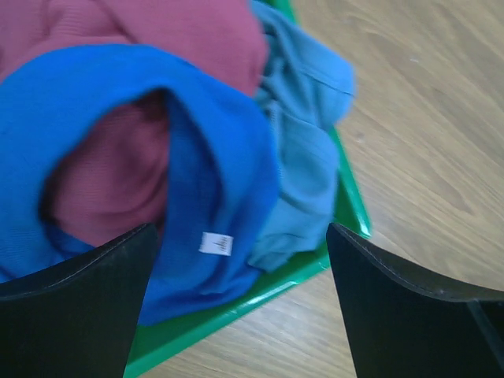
### Would the part of the maroon cloth at column 107, row 188 survive a crop that discards the left half of the image? Format: JSON
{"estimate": "no"}

### If a crop mistakenly cut the part of the maroon cloth at column 107, row 188 out of the photo, which half was kept, left or right? Format: JSON
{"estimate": "right"}

